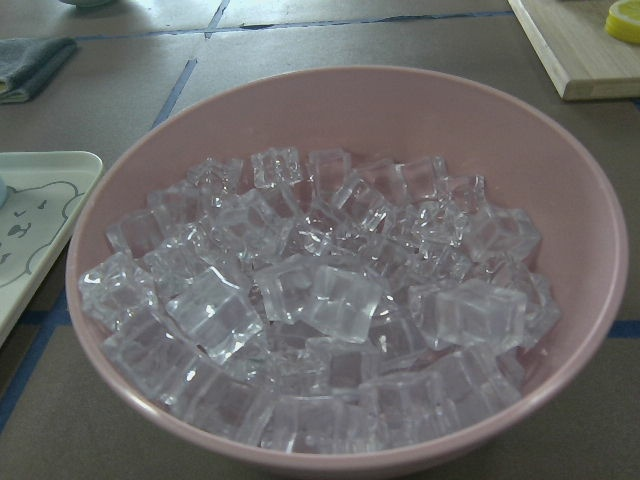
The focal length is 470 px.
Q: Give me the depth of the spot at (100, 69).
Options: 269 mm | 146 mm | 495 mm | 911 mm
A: 495 mm
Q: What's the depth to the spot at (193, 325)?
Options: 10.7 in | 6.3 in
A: 6.3 in
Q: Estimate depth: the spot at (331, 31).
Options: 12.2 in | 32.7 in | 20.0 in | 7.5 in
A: 20.0 in
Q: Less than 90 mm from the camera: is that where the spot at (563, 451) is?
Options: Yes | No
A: No
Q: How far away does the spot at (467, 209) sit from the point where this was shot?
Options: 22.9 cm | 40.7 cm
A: 22.9 cm
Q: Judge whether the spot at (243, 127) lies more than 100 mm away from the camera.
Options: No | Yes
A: Yes
